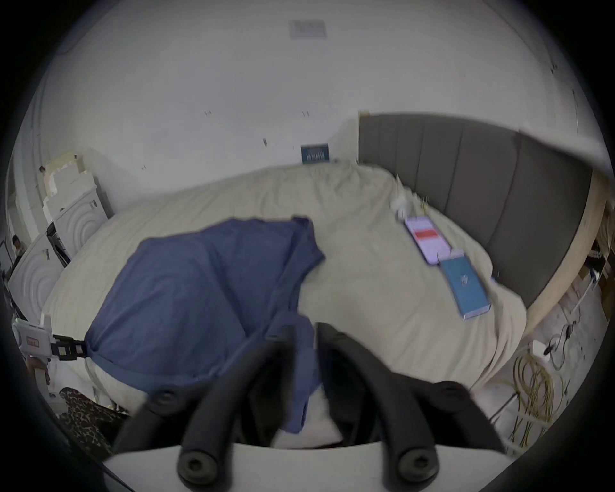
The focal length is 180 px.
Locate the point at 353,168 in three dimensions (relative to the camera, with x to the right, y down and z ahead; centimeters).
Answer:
(21.7, -36.7, 79.3)

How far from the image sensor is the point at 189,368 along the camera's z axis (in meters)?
0.20

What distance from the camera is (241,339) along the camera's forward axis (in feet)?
0.80

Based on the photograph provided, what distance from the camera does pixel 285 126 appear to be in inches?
37.60

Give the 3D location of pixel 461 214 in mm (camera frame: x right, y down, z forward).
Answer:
(369, -76, 333)

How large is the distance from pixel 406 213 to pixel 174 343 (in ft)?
1.86

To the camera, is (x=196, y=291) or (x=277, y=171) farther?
(x=277, y=171)

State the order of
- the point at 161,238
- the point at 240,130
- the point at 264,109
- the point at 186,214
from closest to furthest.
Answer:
1. the point at 161,238
2. the point at 186,214
3. the point at 264,109
4. the point at 240,130

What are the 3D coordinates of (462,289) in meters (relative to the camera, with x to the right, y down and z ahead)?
(0.286, 0.079, 0.251)

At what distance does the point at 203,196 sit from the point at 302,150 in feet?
2.18

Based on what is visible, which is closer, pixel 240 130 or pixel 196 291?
pixel 196 291

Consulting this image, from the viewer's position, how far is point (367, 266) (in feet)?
1.11

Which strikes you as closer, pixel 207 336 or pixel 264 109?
pixel 207 336

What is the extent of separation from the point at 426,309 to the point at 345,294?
0.14 m

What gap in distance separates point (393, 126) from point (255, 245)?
26.24 inches

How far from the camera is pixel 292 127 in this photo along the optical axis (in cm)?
96.5

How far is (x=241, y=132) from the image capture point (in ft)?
3.08

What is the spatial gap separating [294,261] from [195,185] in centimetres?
116.0

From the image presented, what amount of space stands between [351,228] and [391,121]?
517 mm

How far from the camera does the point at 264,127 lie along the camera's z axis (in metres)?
0.94

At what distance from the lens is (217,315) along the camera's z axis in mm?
274

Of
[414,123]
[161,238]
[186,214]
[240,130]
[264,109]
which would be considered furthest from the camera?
[240,130]

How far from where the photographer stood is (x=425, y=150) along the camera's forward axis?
16.43 inches
